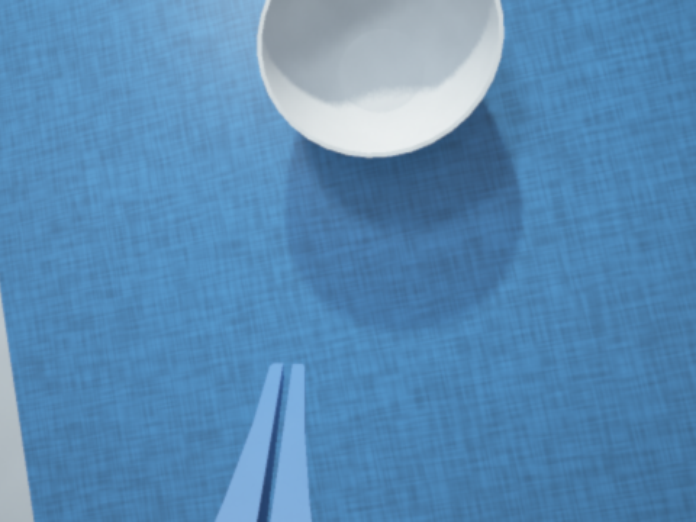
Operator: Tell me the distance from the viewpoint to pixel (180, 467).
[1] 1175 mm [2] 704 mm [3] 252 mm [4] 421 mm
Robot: 4
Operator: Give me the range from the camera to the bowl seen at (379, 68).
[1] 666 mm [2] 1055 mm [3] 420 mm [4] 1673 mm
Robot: 3
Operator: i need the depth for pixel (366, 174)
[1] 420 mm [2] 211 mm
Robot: 1
